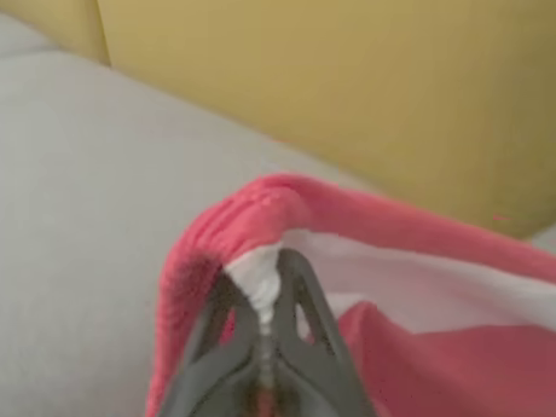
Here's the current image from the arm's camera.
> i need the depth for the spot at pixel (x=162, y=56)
The depth of the spot at pixel (x=162, y=56) is 43.2 inches.
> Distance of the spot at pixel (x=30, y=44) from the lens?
The range from the camera to the spot at pixel (x=30, y=44) is 52.5 inches.
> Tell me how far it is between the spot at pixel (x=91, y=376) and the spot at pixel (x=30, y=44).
As the crow flies, the spot at pixel (x=91, y=376) to the spot at pixel (x=30, y=44) is 44.2 inches.
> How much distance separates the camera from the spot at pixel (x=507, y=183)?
The depth at the spot at pixel (x=507, y=183) is 23.1 inches.
